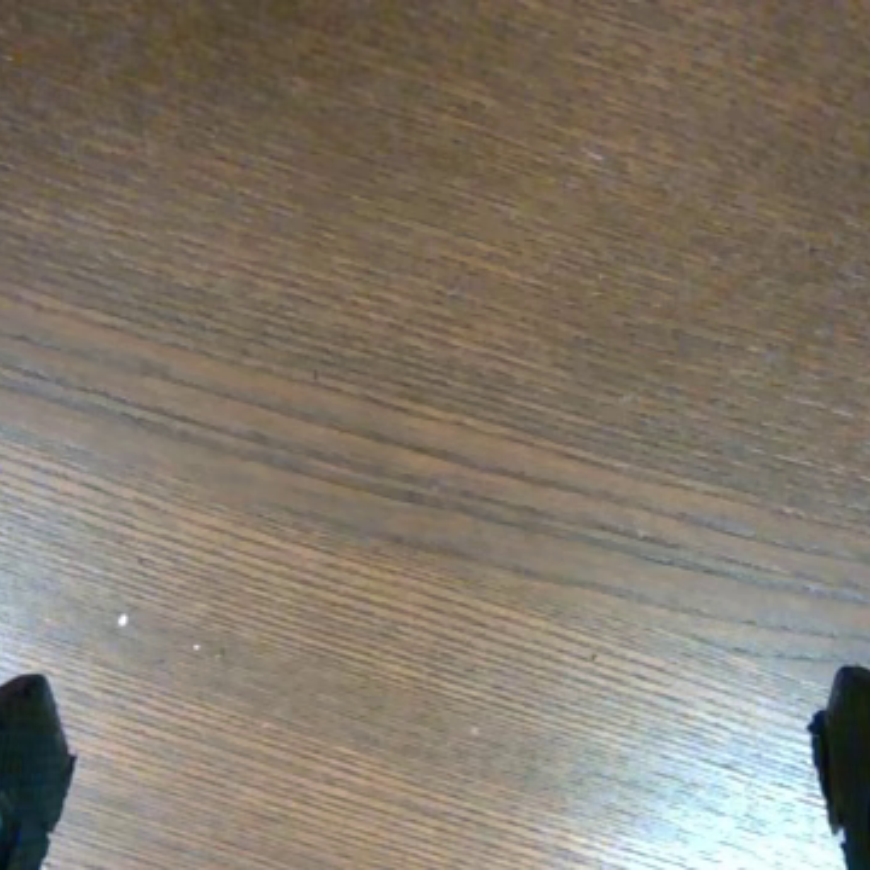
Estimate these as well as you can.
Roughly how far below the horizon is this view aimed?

~81°.

